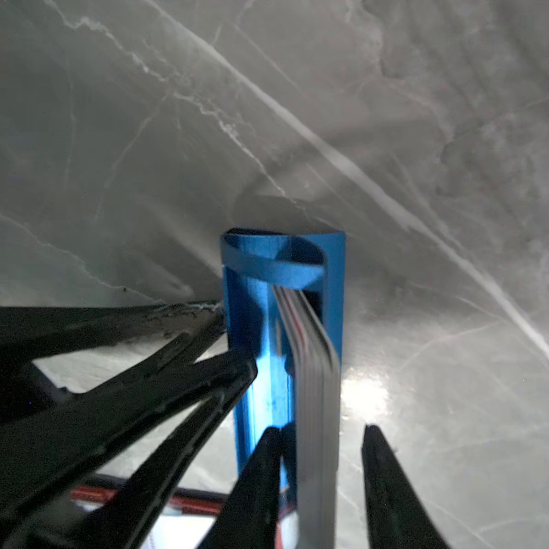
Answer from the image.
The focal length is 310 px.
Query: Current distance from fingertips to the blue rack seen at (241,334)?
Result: about 1.8 in
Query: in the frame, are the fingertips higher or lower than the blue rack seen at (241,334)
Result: lower
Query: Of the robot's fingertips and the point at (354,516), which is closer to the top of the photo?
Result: the robot's fingertips
